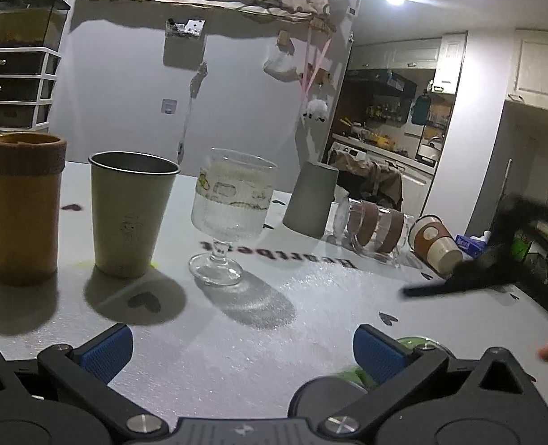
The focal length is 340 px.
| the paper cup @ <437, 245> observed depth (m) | 0.537 |
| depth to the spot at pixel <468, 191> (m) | 1.801 |
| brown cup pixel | <22, 209> |
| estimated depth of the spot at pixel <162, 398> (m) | 0.171 |
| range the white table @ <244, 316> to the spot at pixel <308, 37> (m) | 1.255 |
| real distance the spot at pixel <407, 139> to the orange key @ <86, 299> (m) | Not in view |
